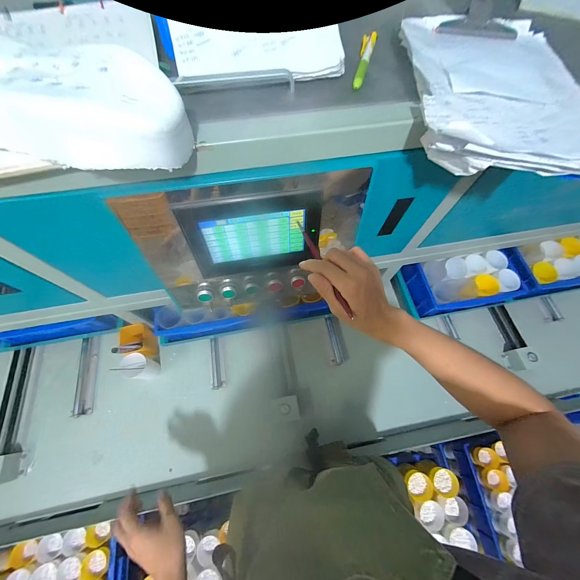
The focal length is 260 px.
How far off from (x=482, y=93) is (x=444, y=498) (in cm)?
85.4

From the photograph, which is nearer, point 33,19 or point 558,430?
point 558,430

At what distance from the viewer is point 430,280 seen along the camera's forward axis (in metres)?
0.701

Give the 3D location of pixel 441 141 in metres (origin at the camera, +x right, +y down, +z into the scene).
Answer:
(0.169, -0.165, 0.284)

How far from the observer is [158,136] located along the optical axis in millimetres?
225

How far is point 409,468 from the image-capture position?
678 mm

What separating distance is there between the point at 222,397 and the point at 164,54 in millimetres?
721

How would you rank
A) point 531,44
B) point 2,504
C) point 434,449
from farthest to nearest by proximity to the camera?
point 434,449 → point 2,504 → point 531,44

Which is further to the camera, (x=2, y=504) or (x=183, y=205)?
(x=2, y=504)

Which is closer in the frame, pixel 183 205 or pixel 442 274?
pixel 183 205

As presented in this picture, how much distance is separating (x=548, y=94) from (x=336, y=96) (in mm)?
253

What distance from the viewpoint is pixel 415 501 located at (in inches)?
25.51

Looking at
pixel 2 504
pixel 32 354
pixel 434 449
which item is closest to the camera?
pixel 2 504

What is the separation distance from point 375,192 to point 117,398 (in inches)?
32.09

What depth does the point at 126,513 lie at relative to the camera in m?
0.398

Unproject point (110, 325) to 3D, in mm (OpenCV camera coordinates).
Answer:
(-506, 101, 720)

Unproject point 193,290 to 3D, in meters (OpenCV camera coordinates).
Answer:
(-0.180, 0.001, 0.477)

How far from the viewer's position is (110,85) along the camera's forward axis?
0.692ft

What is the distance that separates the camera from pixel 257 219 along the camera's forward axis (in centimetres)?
37.2

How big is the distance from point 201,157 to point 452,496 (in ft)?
3.043

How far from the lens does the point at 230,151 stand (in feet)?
1.036

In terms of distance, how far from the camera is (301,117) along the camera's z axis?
33.4 centimetres

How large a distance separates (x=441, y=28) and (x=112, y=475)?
109.5 centimetres
